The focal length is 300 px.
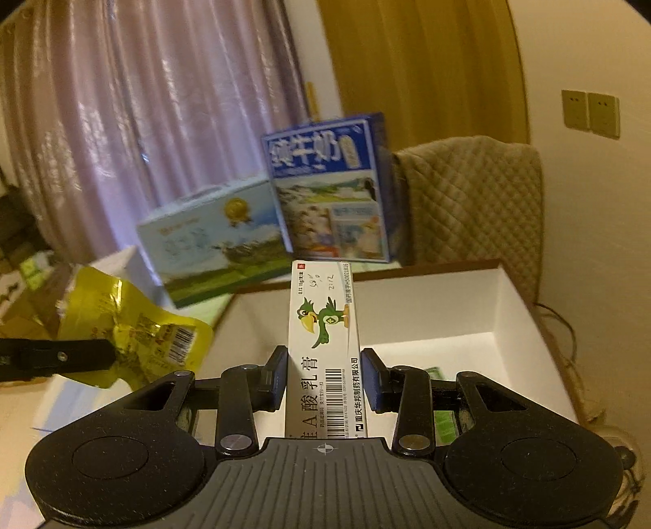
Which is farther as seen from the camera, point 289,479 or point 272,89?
point 272,89

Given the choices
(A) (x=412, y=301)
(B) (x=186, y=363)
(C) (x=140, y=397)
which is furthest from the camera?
(A) (x=412, y=301)

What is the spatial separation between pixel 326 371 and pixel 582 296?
0.804m

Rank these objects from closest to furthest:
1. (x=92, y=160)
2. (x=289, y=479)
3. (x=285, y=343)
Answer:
(x=289, y=479)
(x=285, y=343)
(x=92, y=160)

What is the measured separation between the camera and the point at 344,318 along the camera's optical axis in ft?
0.491

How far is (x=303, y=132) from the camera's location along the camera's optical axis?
505mm

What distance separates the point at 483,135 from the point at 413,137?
0.198m

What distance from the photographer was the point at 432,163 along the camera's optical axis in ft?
1.971

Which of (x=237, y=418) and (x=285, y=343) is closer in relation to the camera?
(x=237, y=418)

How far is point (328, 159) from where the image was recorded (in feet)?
1.694

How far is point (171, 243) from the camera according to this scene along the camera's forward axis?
538 mm

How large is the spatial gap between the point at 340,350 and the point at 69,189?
1.919m

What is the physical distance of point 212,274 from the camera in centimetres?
59.3

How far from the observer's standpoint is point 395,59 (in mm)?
520

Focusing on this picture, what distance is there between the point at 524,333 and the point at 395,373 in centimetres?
25.0

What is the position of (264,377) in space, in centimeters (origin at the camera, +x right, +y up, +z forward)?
(-2.0, -3.3, 9.9)

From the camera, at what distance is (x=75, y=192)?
125.0 centimetres

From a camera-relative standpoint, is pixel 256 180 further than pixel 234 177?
No

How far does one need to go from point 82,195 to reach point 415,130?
1.712 m

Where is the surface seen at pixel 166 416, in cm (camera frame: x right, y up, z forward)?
(-3.8, -3.3, 6.1)

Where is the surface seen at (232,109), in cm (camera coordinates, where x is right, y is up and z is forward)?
(-43.9, 81.3, 123.7)

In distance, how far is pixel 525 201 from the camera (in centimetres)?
65.0

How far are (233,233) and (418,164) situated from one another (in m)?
0.405
